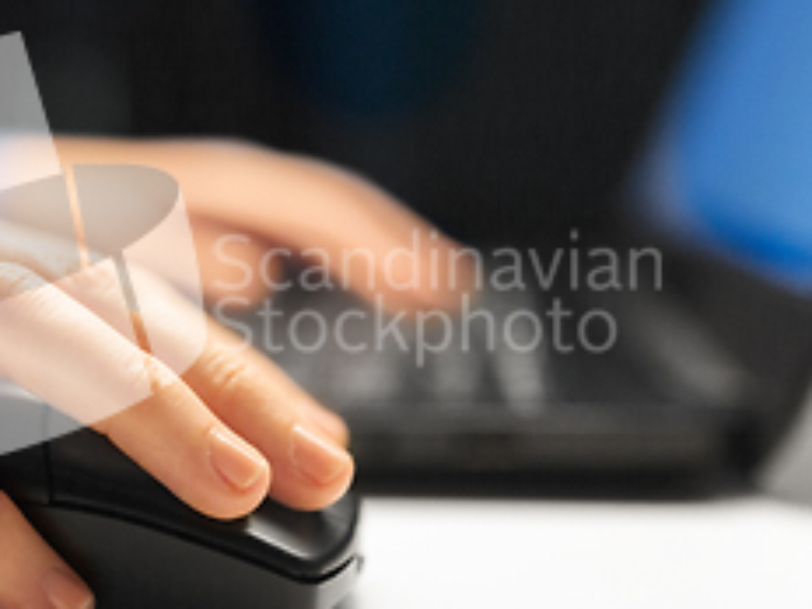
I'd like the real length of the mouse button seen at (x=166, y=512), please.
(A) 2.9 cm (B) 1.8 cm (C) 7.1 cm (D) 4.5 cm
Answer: (D)
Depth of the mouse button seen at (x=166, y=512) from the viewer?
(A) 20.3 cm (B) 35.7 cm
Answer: (A)
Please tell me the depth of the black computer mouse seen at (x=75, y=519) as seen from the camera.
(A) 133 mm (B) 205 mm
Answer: (B)
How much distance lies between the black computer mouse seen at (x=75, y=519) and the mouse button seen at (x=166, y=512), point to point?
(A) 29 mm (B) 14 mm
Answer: (B)
